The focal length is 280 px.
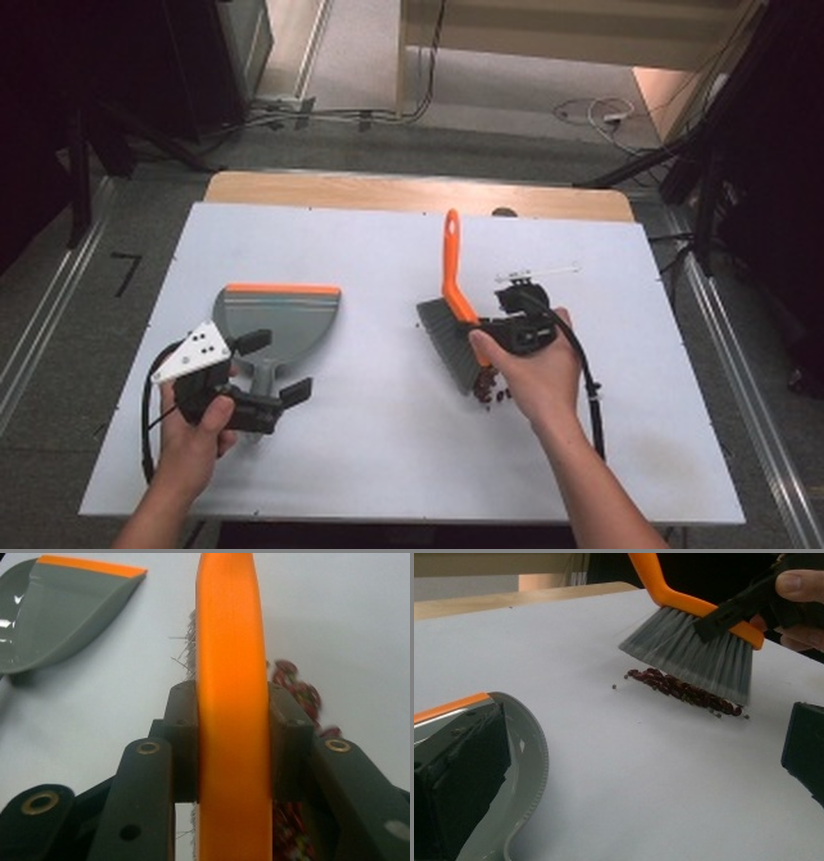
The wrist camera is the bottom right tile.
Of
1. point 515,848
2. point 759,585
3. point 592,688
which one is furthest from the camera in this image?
point 592,688

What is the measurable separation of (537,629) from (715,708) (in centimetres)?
26.0

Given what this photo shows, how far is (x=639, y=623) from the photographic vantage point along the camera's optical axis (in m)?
0.489

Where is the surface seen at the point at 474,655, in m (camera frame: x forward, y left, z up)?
(0.308, 0.161, 0.058)

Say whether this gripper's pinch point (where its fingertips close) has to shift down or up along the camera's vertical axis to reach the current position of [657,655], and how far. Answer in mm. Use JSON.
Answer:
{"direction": "up", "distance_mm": 53}

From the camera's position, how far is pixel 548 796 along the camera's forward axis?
0.196m

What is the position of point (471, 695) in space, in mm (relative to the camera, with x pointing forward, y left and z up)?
(250, 134, 10)

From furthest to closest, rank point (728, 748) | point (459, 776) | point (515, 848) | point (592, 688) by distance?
1. point (592, 688)
2. point (728, 748)
3. point (515, 848)
4. point (459, 776)

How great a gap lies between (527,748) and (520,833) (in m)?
0.059

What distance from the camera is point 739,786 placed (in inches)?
9.48

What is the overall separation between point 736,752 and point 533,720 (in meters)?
0.195

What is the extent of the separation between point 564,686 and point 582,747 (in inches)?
3.39

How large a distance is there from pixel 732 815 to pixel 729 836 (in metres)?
0.019

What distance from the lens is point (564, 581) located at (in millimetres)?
1758

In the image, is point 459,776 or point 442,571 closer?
point 459,776

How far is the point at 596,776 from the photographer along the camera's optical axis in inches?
8.56

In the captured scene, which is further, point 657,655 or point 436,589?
point 436,589

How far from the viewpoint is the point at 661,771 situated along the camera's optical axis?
9.28 inches

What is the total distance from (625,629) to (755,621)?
0.215 m

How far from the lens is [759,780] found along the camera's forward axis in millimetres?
252

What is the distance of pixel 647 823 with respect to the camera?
0.644ft

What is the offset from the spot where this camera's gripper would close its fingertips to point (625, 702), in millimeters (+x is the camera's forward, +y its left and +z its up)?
(188, 1, 7)

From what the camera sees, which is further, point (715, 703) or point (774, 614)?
point (715, 703)

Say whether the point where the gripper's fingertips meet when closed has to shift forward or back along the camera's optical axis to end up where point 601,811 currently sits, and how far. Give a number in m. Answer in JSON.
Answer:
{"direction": "forward", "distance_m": 0.084}

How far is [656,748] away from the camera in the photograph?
256 mm

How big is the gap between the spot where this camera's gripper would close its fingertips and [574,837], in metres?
0.112

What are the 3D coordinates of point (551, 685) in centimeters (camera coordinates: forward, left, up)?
(29.4, 7.1, 2.2)
